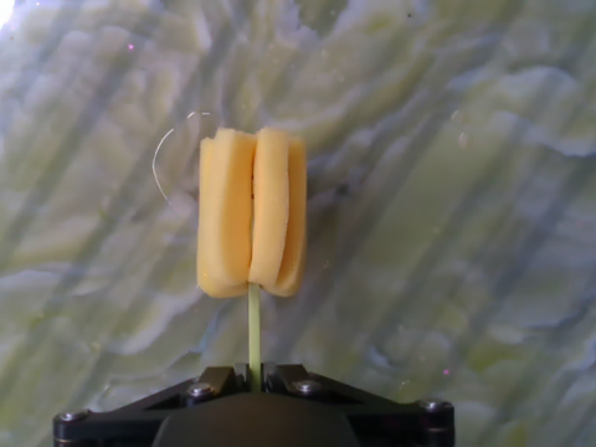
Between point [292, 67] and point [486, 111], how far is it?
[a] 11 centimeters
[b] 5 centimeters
a
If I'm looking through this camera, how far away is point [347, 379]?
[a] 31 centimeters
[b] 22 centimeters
a
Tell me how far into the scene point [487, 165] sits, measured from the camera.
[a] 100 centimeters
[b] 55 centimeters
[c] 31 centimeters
c
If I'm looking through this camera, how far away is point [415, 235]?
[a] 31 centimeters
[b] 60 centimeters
a
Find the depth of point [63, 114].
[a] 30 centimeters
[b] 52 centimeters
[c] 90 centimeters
a
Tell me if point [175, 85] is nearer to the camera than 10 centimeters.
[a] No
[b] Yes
a
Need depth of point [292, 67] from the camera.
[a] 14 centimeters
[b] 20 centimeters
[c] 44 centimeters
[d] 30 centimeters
d
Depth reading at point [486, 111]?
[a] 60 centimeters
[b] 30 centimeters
b
